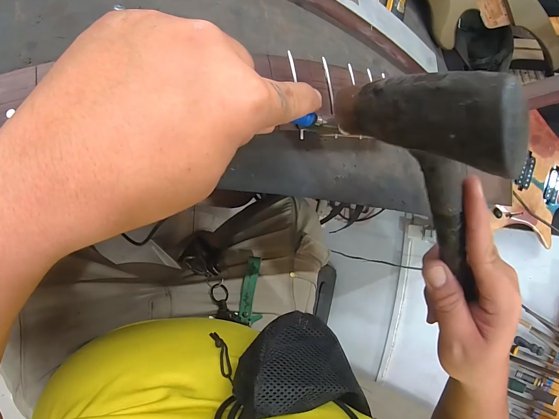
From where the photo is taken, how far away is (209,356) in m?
0.275

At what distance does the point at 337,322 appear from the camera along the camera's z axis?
1.043 meters

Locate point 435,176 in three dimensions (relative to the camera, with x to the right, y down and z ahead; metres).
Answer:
(0.080, -0.019, 0.145)

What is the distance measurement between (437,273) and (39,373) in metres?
0.420

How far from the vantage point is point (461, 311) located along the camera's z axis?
17.6 centimetres

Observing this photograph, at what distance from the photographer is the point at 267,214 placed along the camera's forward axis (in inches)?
22.55

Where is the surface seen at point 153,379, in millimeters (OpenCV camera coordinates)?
(-111, 152, 231)

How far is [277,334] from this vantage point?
0.892ft

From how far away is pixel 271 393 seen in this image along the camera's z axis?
209mm

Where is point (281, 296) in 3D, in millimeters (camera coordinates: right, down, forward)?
(5, 139, 484)

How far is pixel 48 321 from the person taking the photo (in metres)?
0.264

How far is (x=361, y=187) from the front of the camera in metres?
0.310

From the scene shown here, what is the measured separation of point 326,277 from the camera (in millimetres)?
1021

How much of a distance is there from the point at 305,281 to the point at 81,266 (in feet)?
1.185
